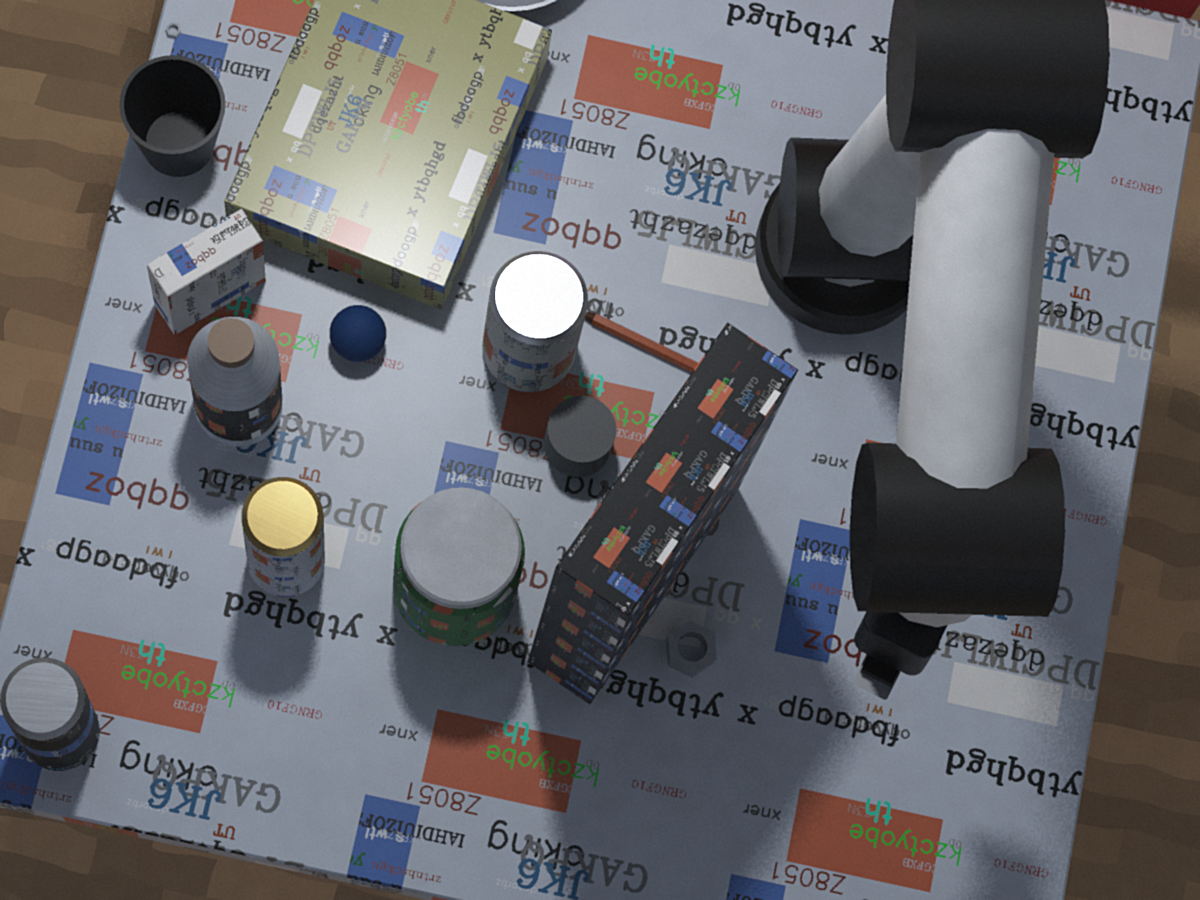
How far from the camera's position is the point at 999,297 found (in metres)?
1.67

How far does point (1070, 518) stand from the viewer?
2.18 metres

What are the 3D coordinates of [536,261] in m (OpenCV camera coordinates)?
(-0.042, -0.126, 2.073)

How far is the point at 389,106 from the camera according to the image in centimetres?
216.6

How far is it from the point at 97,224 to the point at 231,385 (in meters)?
1.06

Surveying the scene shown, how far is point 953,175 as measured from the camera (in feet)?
5.46

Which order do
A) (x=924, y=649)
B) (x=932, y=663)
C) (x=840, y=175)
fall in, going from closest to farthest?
1. (x=924, y=649)
2. (x=840, y=175)
3. (x=932, y=663)

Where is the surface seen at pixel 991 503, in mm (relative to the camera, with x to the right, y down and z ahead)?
(213, 29, 1689)

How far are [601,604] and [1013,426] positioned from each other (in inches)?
11.60

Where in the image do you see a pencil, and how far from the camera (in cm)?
(641, 341), 218.4 cm

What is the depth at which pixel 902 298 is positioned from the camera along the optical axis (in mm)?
2179

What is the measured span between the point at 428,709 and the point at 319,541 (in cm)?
16.1

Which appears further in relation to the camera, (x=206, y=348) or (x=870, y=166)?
(x=206, y=348)

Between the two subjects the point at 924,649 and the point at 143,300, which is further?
the point at 143,300

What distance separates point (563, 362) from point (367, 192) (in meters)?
0.18

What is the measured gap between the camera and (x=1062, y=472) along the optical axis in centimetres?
219.3

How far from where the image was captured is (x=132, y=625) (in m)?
2.11

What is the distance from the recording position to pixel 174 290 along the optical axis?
2.08 m
